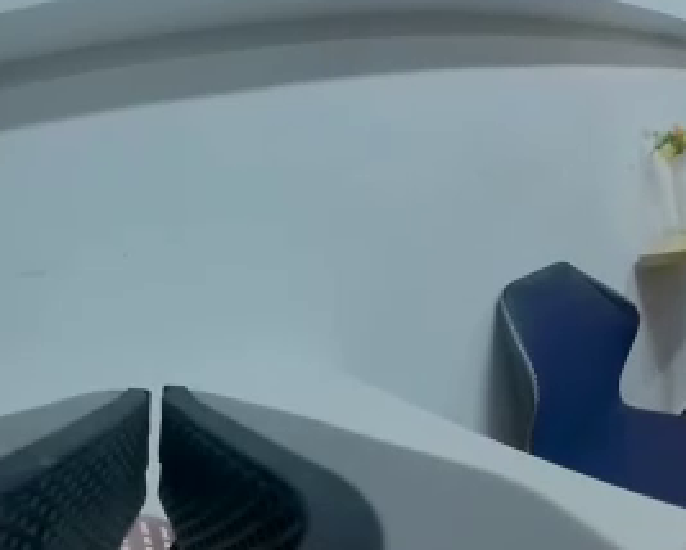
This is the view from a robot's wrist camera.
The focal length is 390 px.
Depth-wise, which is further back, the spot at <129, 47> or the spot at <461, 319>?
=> It's the spot at <461, 319>.
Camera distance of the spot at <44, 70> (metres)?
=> Its depth is about 0.542 m.
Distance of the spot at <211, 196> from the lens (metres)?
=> 0.692 m or so.
